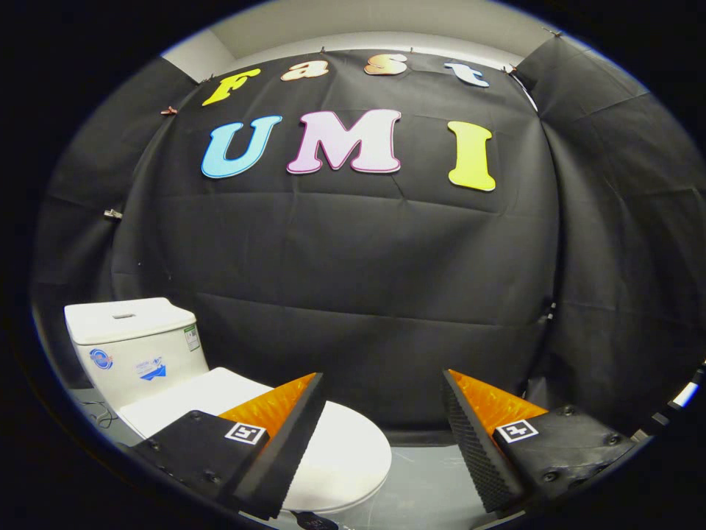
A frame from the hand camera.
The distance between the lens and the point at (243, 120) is 75.5 cm.
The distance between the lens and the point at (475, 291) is 65.2 cm.
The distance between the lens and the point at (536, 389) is 56.7 cm.
